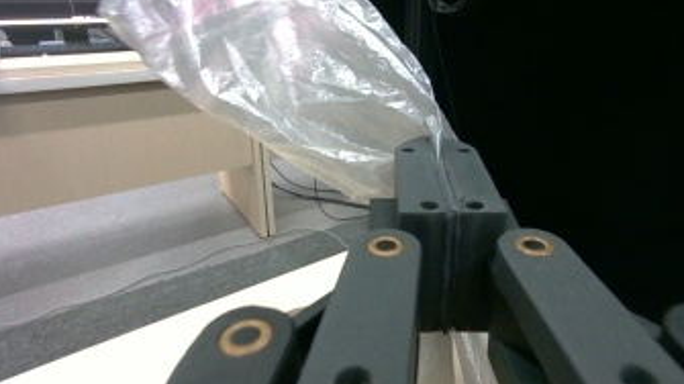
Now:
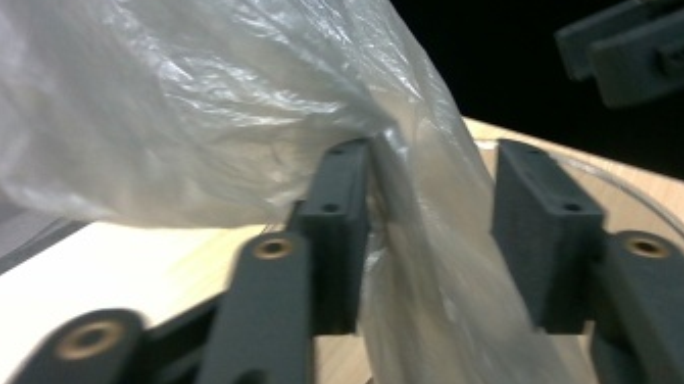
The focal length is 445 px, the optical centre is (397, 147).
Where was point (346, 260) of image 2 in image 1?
on the gripper
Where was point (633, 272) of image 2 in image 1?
on the gripper
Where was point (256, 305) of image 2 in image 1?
on the gripper
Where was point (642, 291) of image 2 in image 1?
on the gripper
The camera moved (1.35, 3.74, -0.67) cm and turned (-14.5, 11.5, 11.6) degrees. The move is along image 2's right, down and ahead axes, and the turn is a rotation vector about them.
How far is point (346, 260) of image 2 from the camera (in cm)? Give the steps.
Match in image 1: it moves with the camera, so can't triangulate
Estimated depth ~ 7.4 cm
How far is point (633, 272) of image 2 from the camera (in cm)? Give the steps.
Match in image 1: it moves with the camera, so can't triangulate
Estimated depth ~ 6.0 cm
